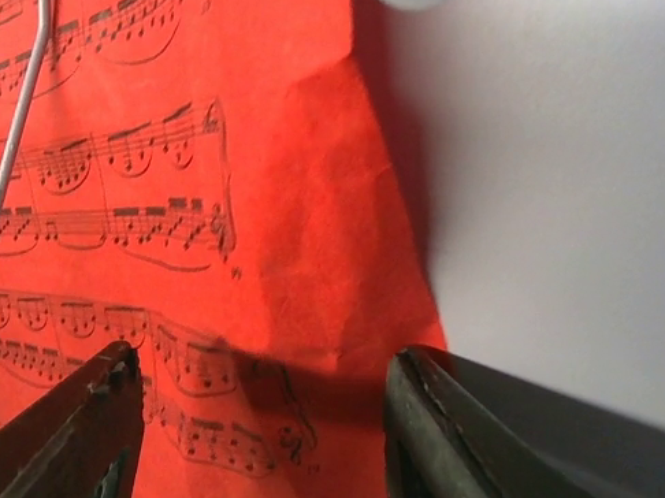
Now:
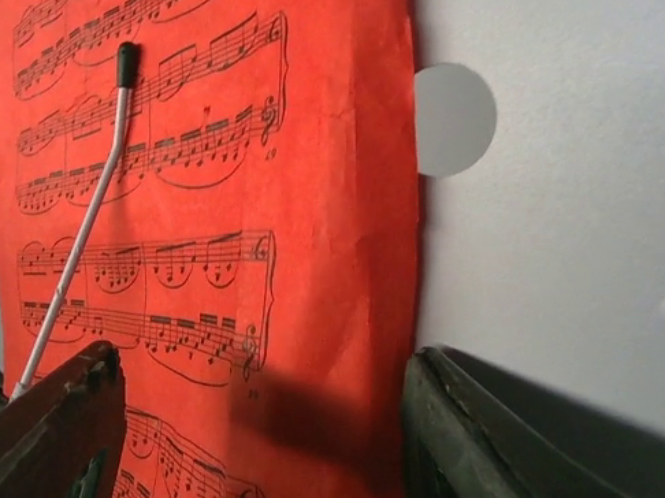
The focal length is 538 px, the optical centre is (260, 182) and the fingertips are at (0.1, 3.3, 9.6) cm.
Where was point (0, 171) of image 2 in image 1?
out of view
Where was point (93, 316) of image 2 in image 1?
[45, 222]
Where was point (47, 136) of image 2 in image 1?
out of view
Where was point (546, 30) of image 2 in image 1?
out of view
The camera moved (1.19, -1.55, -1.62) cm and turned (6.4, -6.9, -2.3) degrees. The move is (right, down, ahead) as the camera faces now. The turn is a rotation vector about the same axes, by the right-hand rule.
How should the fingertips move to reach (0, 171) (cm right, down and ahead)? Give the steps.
Match in image 1: out of view, so can't triangulate
Estimated depth ≈ 22.3 cm
Right of the camera = (x − centre x) × depth / focal length = (0 − 260) × 22.3 / 538 = -10.8 cm
Down from the camera = (y − centre y) × depth / focal length = (171 − 182) × 22.3 / 538 = -0.5 cm
From the fingertips = (right, down, depth) − fingertips = (-10.8, -0.5, 22.3) − (0.1, 3.3, 9.6) = (-10.9, -3.8, 12.7) cm
Between the fingers? no
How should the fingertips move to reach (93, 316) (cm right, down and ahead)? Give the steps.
Match in image 1: (45, 222)
Lens distortion: small
With the camera's turn undone = (45, 222) rotated by (-6.4, 6.9, 2.3) degrees = (112, 273)
Disparity in y = 273 − 316 = -43 px
Pixels from centre = 273 − 182 = 91 px
Depth = (focal length × move down − pixels from centre × move ahead) / disparity = (538 × (-1.55) − 91 × (-1.62)) / (-43) = (-833.9 − (-147.42)) / (-43) = -686.48 / (-43) = 16.0 cm
Right of the camera = (x − centre x) × depth / focal length = (93 − 260) × 16.0 / 538 = -5.0 cm
Down from the camera = (y − centre y) × depth / focal length = (316 − 182) × 16.0 / 538 = 4.0 cm
From the fingertips = (right, down, depth) − fingertips = (-5.0, 4.0, 16.0) − (0.1, 3.3, 9.6) = (-5.1, 0.7, 6.4) cm
Between the fingers? no
